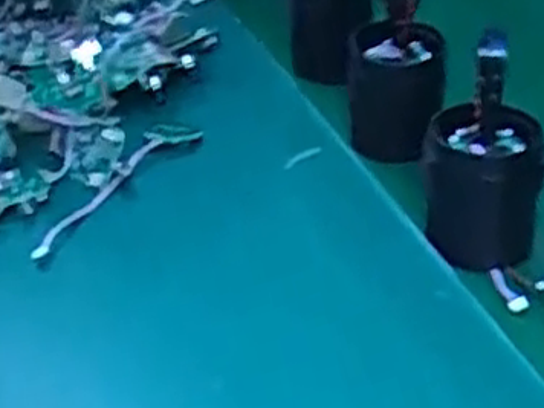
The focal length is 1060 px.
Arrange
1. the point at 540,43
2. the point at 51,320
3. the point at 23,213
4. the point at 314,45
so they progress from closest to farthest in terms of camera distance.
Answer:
the point at 51,320
the point at 23,213
the point at 314,45
the point at 540,43

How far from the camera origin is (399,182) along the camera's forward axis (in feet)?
2.044

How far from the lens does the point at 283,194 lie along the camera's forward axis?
1.917 feet

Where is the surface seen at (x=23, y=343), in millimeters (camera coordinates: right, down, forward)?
(-113, 63, 480)

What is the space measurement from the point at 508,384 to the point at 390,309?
76 mm

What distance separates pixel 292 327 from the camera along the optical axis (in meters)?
0.503

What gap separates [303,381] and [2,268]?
0.166m

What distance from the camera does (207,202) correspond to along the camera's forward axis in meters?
0.580

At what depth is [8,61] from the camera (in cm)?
59.5

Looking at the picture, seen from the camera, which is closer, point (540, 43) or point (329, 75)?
point (329, 75)

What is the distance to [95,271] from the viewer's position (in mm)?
527

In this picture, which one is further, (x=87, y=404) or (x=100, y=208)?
(x=100, y=208)

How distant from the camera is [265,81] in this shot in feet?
2.145

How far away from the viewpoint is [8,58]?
1.973ft

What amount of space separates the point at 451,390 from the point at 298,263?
0.112 metres

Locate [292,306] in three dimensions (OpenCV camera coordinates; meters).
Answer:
(0.010, 0.050, 0.517)

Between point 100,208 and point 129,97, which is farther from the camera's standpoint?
point 129,97

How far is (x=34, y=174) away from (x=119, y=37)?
0.118 meters

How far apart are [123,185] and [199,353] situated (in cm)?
13.9

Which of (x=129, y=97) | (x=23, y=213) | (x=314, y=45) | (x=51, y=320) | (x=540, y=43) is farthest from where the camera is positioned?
(x=540, y=43)

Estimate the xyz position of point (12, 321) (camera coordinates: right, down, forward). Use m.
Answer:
(-0.122, 0.055, 0.495)

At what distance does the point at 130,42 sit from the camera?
2.127 feet

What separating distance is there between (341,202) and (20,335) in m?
0.189
